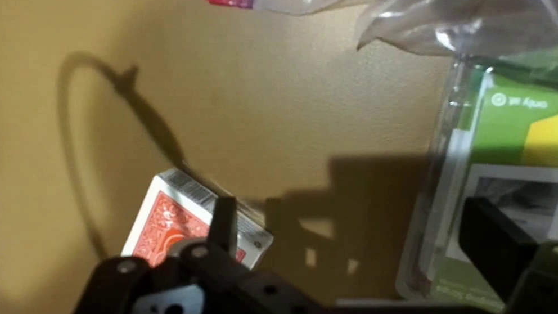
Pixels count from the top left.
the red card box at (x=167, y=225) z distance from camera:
21.3 centimeters.
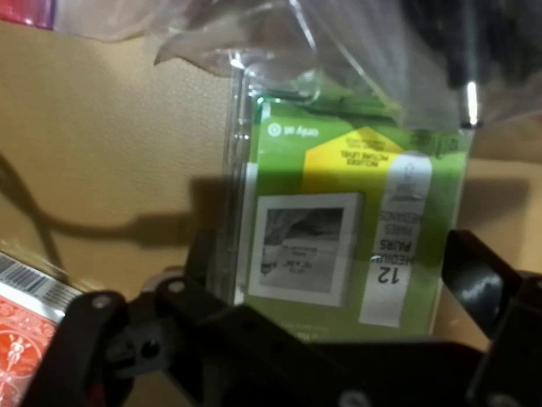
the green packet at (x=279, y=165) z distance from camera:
15.4 centimeters.
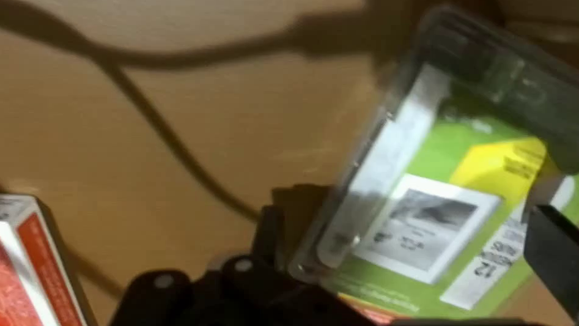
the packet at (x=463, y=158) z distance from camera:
15.1 centimeters.
